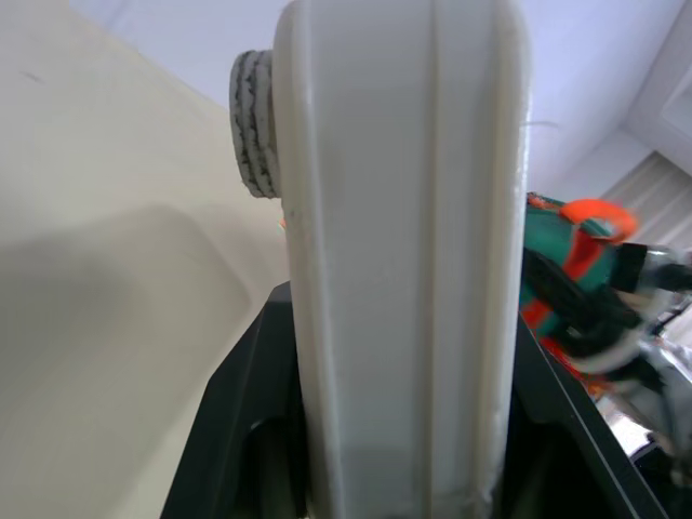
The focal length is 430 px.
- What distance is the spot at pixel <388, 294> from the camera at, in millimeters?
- 57 millimeters
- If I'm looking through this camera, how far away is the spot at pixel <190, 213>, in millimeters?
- 286 millimeters
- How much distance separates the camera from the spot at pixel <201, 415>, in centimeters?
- 5.8 centimeters
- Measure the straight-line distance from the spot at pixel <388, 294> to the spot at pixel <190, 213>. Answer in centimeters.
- 25.6 centimeters
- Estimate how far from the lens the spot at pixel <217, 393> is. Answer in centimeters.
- 6.1 centimeters
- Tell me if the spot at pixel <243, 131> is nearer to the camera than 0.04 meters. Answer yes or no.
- no
